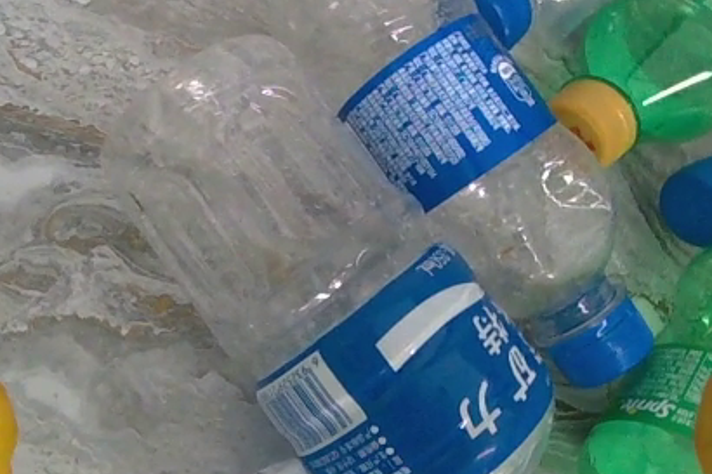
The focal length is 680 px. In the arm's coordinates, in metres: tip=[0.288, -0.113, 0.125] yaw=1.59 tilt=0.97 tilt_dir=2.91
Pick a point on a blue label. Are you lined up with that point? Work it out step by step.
Blue label: at (405, 407)
Spot straight below the gripper: (211, 464)
Gap right in the picture ≈ 0.029 m
Gap up in the picture ≈ 0.009 m
Picture right, in the arm's axes = (cos(yaw), sin(yaw)) = (cos(1.59), sin(1.59)) = (-0.019, 1.000)
Picture up, in the arm's axes = (-sin(yaw), cos(yaw)) = (-1.000, -0.019)
Move = gap right × picture right + gap up × picture up = 0.029 × (-0.019, 1.000) + 0.009 × (-1.000, -0.019) = (-0.010, 0.029) m
Goal = tip + move = (0.288, -0.113) + (-0.010, 0.029) = (0.278, -0.084) m
Distance to move = √((-0.010)² + 0.029²) = 0.031 m
Lined up (within 0.02 m)? 0.031 ≥ 0.02, so no
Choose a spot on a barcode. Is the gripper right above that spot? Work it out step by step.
Barcode: at (308, 403)
Spot straight below the gripper: (211, 464)
Gap right in the picture ≈ 0.011 m
Gap up in the picture ≈ 0.011 m
Picture right, in the arm's axes = (cos(yaw), sin(yaw)) = (cos(1.59), sin(1.59)) = (-0.019, 1.000)
Picture up, in the arm's axes = (-sin(yaw), cos(yaw)) = (-1.000, -0.019)
Move = gap right × picture right + gap up × picture up = 0.011 × (-0.019, 1.000) + 0.011 × (-1.000, -0.019) = (-0.011, 0.011) m
Goal = tip + move = (0.288, -0.113) + (-0.011, 0.011) = (0.277, -0.102) m
Distance to move = √((-0.011)² + 0.011²) = 0.016 m
Lined up (within 0.02 m)? 0.016 < 0.02, so yes
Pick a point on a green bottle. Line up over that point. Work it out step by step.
Green bottle: at (674, 54)
Spot straight below the gripper: (211, 464)
Gap right in the picture ≈ 0.138 m
Gap up in the picture ≈ 0.130 m
Picture right, in the arm's axes = (cos(yaw), sin(yaw)) = (cos(1.59), sin(1.59)) = (-0.019, 1.000)
Picture up, in the arm's axes = (-sin(yaw), cos(yaw)) = (-1.000, -0.019)
Move = gap right × picture right + gap up × picture up = 0.138 × (-0.019, 1.000) + 0.130 × (-1.000, -0.019) = (-0.133, 0.136) m
Goal = tip + move = (0.288, -0.113) + (-0.133, 0.136) = (0.155, 0.023) m
Distance to move = √((-0.133)² + 0.136²) = 0.190 m
Lined up before moving (within 0.02 m)? 0.190 ≥ 0.02, so no
